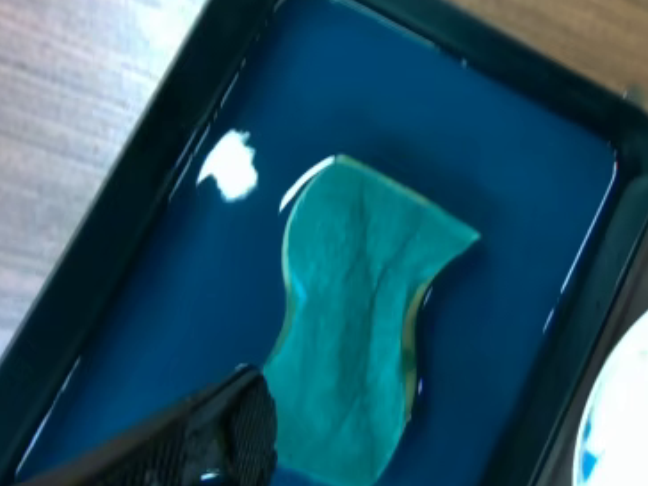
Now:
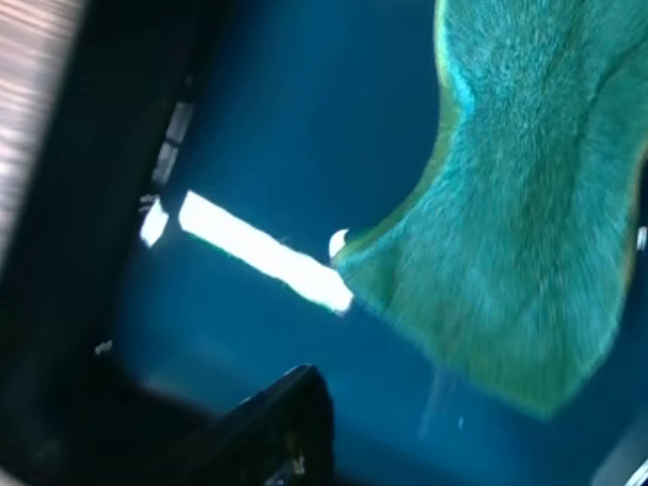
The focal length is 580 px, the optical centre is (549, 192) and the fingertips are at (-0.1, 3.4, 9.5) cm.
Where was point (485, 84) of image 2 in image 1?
[312, 286]
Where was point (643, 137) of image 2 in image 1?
[404, 305]
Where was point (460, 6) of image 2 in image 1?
[296, 245]
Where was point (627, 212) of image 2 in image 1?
[401, 351]
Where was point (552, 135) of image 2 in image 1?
[353, 309]
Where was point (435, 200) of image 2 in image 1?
[284, 356]
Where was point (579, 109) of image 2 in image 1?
[368, 293]
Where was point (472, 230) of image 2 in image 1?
[308, 372]
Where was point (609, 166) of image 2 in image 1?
[388, 324]
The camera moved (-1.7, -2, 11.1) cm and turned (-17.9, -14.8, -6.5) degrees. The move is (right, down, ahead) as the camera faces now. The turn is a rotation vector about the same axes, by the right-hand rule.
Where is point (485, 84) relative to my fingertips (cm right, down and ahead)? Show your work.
In image 1: (312, 286)
Lens distortion: small, but the shift is too small to rely on once the turn is undone
Estimated depth ≈ 12.3 cm
Right of the camera = (x − centre x) × depth / focal length = (485 − 549) × 12.3 / 580 = -1.4 cm
Down from the camera = (y − centre y) × depth / focal length = (84 − 192) × 12.3 / 580 = -2.3 cm
Offset = (right, down, depth) − fingertips = (-1.4, -2.3, 12.3) − (-0.1, 3.4, 9.5) = (-1.3, -5.7, 2.8) cm
Between the fingers? no
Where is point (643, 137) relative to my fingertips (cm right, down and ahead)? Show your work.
In image 1: (404, 305)
Lens distortion: small
Corrected for the turn = (404, 305) rotated by (17.9, 14.8, 6.5) degrees = (557, 113)
Shift in x = 557 − 643 = -86 px
Pixels from centre = 557 − 549 = 8 px
Depth = (focal length × move right − pixels from centre × move ahead) / shift = (580 × (-1.7) − 8 × 11.1) / (-86) = (-986 − 88.8) / (-86) = -1074.8 / (-86) = 12.5 cm
Right of the camera = (x − centre x) × depth / focal length = (643 − 549) × 12.5 / 580 = 2.0 cm
Down from the camera = (y − centre y) × depth / focal length = (137 − 192) × 12.5 / 580 = -1.2 cm
Offset = (right, down, depth) − fingertips = (2.0, -1.2, 12.5) − (-0.1, 3.4, 9.5) = (2.1, -4.6, 3.0) cm
Between the fingers? no
